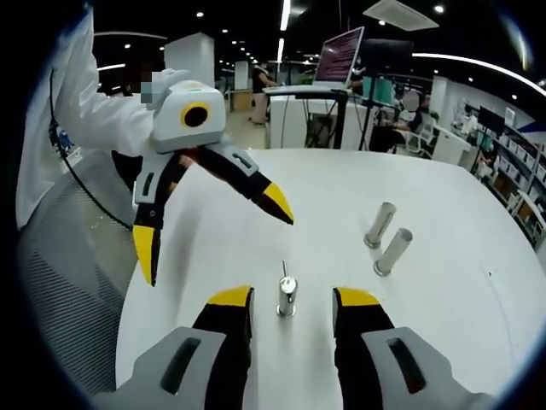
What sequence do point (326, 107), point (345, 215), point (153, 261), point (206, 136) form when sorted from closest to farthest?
1. point (153, 261)
2. point (206, 136)
3. point (345, 215)
4. point (326, 107)

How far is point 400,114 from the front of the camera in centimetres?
180.3

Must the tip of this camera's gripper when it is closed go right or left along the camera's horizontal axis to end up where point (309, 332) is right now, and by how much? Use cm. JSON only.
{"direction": "right", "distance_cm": 2.0}

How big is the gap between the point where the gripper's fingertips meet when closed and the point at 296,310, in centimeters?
5.4

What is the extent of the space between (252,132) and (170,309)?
10.719 feet

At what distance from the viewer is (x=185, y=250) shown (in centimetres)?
21.2

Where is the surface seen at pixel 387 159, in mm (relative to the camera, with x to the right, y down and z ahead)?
(317, -153, 478)

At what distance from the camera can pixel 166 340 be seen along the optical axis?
0.047 meters

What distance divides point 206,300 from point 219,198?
0.183m

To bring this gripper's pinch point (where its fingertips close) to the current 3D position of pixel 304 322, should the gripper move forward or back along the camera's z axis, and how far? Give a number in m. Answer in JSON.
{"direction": "forward", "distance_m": 0.026}

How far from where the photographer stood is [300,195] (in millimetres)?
315

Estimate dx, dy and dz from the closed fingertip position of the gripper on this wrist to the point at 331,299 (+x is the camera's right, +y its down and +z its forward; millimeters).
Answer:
(46, 33, 45)

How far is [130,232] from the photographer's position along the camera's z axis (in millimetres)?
204

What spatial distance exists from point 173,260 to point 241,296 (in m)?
0.159

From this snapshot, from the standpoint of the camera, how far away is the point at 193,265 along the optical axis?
0.197 meters

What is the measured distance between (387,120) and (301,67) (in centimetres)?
352.9

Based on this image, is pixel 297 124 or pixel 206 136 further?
pixel 297 124

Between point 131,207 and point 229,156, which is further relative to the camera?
point 131,207

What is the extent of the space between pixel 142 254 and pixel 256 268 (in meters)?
0.127

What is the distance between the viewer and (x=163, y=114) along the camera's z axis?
11.3 cm

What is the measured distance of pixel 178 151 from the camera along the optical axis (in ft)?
0.515

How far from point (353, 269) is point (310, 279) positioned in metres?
0.055

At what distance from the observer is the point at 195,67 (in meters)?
2.760

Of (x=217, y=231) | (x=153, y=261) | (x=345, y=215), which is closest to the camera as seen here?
(x=153, y=261)

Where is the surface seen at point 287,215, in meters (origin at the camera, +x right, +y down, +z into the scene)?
(0.003, 0.007, 0.194)

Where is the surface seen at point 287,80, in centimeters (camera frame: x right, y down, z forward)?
(6.8, -323.7, 375.3)

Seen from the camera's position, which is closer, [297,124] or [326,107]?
[326,107]
